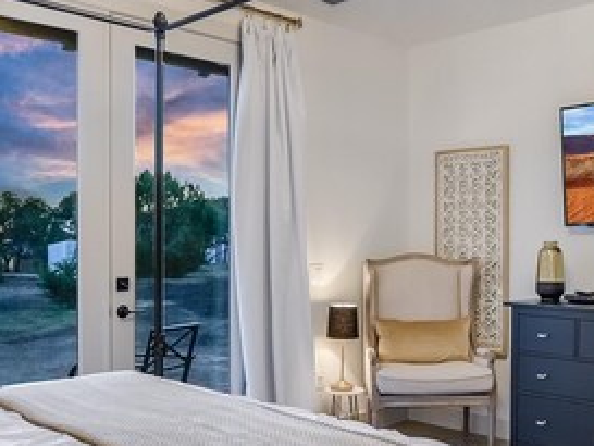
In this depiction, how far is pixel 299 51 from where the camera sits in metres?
4.50

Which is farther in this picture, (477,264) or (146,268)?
(477,264)

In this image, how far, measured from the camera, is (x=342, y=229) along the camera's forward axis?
185 inches

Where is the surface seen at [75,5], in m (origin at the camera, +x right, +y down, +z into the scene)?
(-1.06, -1.04, 3.51)

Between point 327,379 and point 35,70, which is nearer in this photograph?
point 35,70

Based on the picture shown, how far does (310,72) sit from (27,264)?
6.94 feet

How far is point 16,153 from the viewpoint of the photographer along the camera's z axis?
3.38 m

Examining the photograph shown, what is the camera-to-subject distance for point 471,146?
4840 millimetres

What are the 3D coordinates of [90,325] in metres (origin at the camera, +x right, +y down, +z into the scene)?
(-1.00, 0.50, 3.52)

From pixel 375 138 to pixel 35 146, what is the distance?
2352mm

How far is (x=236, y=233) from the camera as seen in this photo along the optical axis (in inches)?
158

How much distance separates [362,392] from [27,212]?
7.65 ft

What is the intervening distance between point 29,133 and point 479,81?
9.43ft

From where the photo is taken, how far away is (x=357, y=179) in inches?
190

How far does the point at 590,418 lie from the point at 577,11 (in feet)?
7.79

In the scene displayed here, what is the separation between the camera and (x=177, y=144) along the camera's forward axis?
13.2ft

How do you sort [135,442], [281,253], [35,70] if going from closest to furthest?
[135,442], [35,70], [281,253]

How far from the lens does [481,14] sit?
4.46m

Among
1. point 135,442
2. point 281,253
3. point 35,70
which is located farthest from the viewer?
point 281,253

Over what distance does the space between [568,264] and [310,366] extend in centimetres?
169

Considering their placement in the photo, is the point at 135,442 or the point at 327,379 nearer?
the point at 135,442

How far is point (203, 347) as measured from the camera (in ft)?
13.4

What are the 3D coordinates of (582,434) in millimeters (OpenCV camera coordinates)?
(1501, 1113, 3743)
